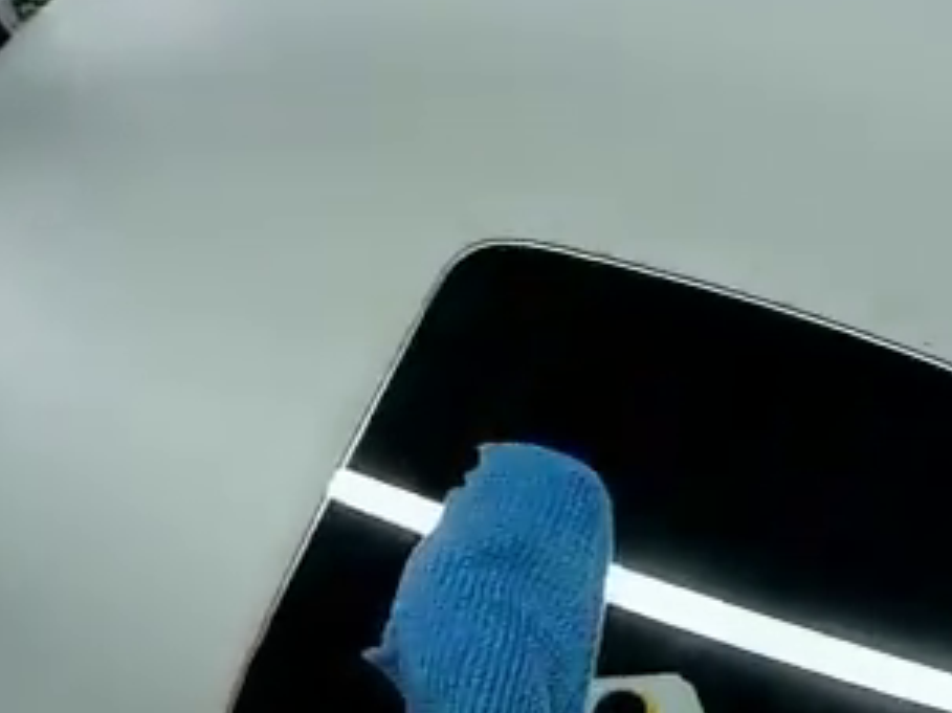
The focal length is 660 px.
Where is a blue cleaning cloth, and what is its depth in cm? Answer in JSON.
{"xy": [494, 626], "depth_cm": 10.3}
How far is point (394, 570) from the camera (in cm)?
15.1
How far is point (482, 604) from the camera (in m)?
0.105
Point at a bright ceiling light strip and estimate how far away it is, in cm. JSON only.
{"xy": [642, 595], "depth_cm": 13.6}
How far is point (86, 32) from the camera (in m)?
0.382
